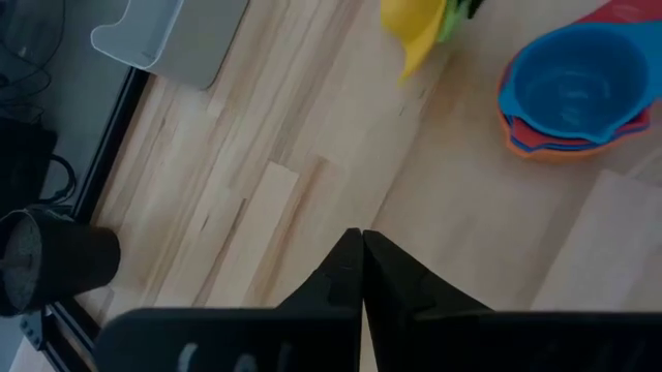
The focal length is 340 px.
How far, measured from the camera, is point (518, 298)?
25.5 cm

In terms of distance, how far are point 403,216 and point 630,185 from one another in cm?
16.4

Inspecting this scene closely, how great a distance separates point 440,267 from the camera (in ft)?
0.922

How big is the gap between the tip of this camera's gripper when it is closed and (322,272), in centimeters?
3.8

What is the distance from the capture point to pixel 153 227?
42.9cm

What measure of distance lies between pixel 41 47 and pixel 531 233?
3137 millimetres

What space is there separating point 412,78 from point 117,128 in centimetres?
40.9

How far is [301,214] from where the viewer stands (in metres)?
0.342

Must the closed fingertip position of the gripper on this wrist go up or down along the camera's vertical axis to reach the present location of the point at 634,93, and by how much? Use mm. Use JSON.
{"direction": "up", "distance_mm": 74}

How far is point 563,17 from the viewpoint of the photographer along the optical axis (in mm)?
265

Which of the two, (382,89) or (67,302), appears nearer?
(382,89)

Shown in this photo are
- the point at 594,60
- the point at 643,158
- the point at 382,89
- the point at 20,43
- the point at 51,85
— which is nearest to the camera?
the point at 594,60

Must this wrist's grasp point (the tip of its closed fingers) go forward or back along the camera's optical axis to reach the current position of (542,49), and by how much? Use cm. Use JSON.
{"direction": "forward", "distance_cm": 9.9}

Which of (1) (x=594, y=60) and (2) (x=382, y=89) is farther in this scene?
(2) (x=382, y=89)

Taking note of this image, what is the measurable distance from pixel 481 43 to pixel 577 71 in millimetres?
94

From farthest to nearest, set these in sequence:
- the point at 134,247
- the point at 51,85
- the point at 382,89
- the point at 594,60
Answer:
the point at 51,85 > the point at 134,247 > the point at 382,89 > the point at 594,60

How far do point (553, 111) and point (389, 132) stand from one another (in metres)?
0.132

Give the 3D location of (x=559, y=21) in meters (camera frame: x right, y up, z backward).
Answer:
(0.182, 0.135, -0.266)

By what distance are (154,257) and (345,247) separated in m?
0.410

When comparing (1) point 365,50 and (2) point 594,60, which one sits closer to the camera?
(2) point 594,60

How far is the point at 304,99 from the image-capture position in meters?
0.357

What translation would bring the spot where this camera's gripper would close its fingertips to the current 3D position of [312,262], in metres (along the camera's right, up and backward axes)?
(-0.030, -0.054, -0.220)

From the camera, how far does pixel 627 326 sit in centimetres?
3.5

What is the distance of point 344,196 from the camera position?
0.324m

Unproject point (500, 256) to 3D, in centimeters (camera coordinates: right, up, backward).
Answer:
(13.2, -5.4, -26.4)

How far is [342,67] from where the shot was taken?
34.2 cm

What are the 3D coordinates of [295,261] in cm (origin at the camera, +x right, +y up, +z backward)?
(-3.8, -7.4, -33.8)
